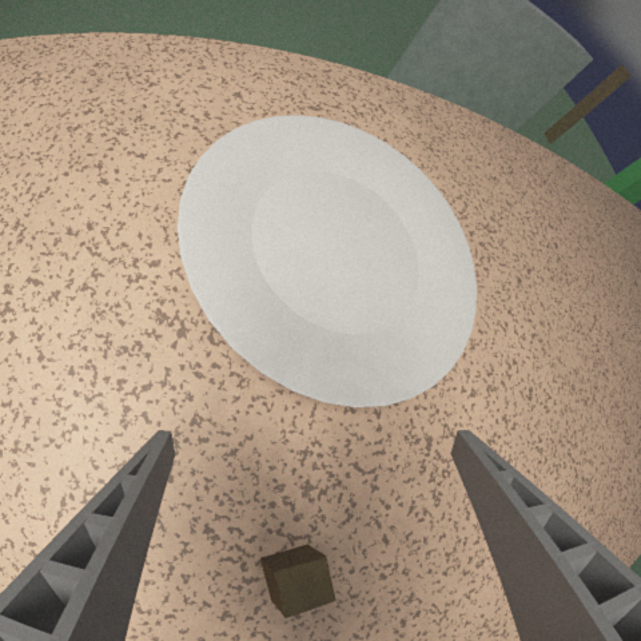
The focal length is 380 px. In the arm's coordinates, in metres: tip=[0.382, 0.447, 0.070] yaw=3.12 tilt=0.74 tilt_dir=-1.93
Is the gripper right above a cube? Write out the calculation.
Cube: at (298, 580)
Spot straight below the gripper: (231, 446)
Error right in the image ~ 0.033 m
Error up in the image ~ -0.075 m
Image right, in the arm's axes = (cos(yaw), sin(yaw)) = (cos(3.12), sin(3.12)) = (-1.000, 0.022)
Image up, in the arm's axes = (-sin(yaw), cos(yaw)) = (-0.022, -1.000)
Move = error right * image right + error up * image up = 0.033 * (-1.000, 0.022) + (-0.075) * (-0.022, -1.000) = (-0.031, 0.076) m
Target = tip + move = (0.382, 0.447) + (-0.031, 0.076) = (0.351, 0.523) m
Length of the move = sqrt((-0.031)**2 + 0.076**2) = 0.082 m
Lined up (within 0.02 m)? 0.082 >= 0.02, so no
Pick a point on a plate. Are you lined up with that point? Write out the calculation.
Plate: at (327, 261)
Spot straight below the gripper: (231, 446)
Error right in the image ~ 0.063 m
Error up in the image ~ 0.131 m
Image right, in the arm's axes = (cos(yaw), sin(yaw)) = (cos(3.12), sin(3.12)) = (-1.000, 0.022)
Image up, in the arm's axes = (-sin(yaw), cos(yaw)) = (-0.022, -1.000)
Move = error right * image right + error up * image up = 0.063 * (-1.000, 0.022) + 0.131 * (-0.022, -1.000) = (-0.066, -0.130) m
Target = tip + move = (0.382, 0.447) + (-0.066, -0.130) = (0.316, 0.317) m
Length of the move = sqrt((-0.066)**2 + (-0.130)**2) = 0.146 m
Lined up (within 0.02 m)? 0.146 >= 0.02, so no
